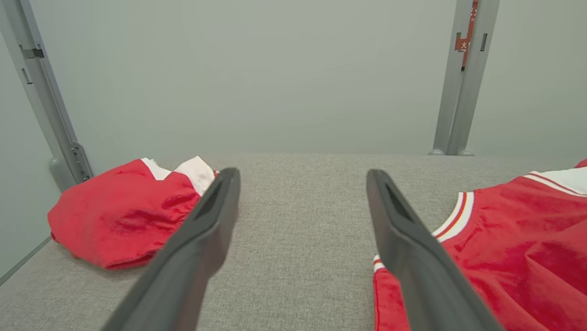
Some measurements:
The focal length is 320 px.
Operator: How much distance separates the camera from pixel [418, 185] (centimeters)? A rough figure will do.
Robot: approx. 37 centimetres
Operator: how far away is pixel [138, 215] from the camera in this shot
(Unit: centimeters) A rough figure will do.
Robot: approx. 28 centimetres
Operator: what depth is pixel [279, 232] at
(Unit: centimeters) A rough figure will do.
Robot: approx. 31 centimetres
Operator: Is it more than 20 centimetres from the camera to pixel [183, 179]? Yes or no?
Robot: yes
Operator: Estimate how far from the lens pixel [452, 217] is. (Unit: centimeters) A rough figure will do.
Robot: approx. 30 centimetres
Operator: Estimate depth: pixel [370, 251]. (Unit: centimeters) A rough figure will do.
Robot: approx. 28 centimetres
Operator: Depth reading at pixel [97, 192] (centimeters)? A rough figure will do.
Robot: approx. 33 centimetres
